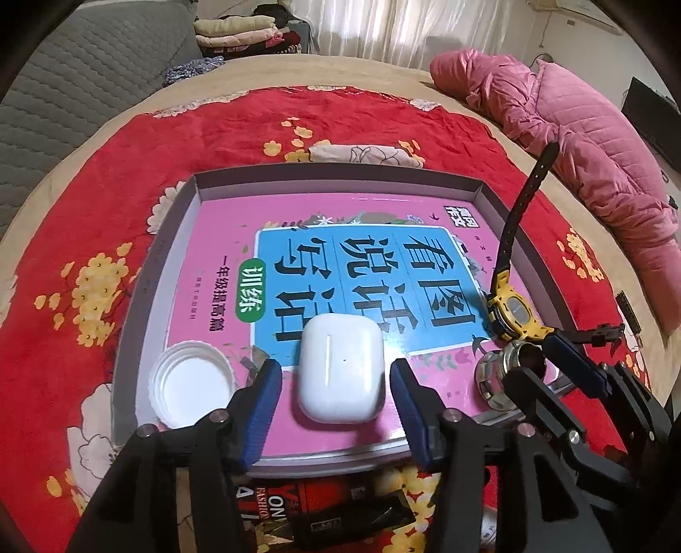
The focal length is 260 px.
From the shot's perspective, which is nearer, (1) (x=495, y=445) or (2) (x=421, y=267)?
(1) (x=495, y=445)

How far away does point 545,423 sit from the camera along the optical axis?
0.074 m

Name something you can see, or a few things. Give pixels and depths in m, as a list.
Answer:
- red flowered blanket [238,123]: 0.305 m
- white plastic bottle cap [192,389]: 0.120 m
- shallow grey box tray [128,336]: 0.111 m
- white earbud case [341,370]: 0.122 m

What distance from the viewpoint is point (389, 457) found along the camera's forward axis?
9.6 centimetres

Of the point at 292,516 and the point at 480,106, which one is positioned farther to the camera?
the point at 480,106

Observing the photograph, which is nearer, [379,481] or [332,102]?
[379,481]

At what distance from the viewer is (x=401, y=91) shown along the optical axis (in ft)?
1.896

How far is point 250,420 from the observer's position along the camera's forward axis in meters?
0.076

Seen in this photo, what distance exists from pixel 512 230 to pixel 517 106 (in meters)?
0.741

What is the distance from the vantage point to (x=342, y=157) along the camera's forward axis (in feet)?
0.837

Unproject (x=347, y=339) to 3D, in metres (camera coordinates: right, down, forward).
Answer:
(0.005, 0.021, 0.131)

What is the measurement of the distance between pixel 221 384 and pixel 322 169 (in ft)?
0.633

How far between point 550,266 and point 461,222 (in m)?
0.124

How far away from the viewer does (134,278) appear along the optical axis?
163 mm

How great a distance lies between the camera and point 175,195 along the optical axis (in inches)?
8.18

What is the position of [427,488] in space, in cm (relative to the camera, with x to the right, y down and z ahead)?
(5.1, 10.9, 11.4)

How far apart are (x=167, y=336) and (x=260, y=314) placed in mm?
65

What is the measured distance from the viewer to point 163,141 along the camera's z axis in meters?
0.282
